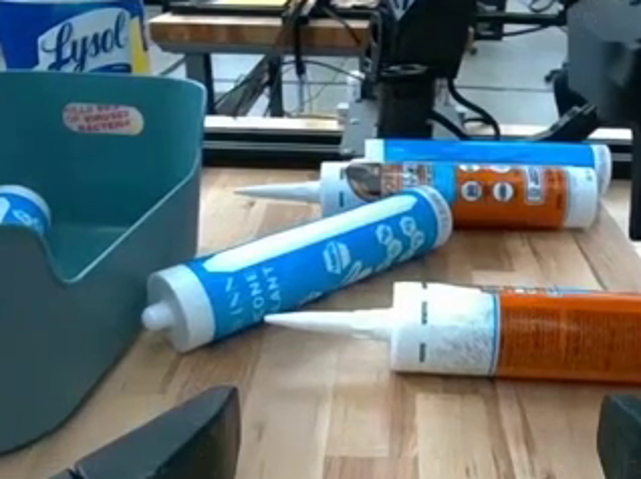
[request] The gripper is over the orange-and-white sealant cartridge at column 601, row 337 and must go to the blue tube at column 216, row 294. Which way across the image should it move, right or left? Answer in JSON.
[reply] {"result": "left"}
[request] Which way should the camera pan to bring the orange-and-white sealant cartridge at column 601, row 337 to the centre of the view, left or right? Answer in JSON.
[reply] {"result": "right"}
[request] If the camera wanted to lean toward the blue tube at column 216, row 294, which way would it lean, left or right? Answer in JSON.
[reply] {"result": "left"}
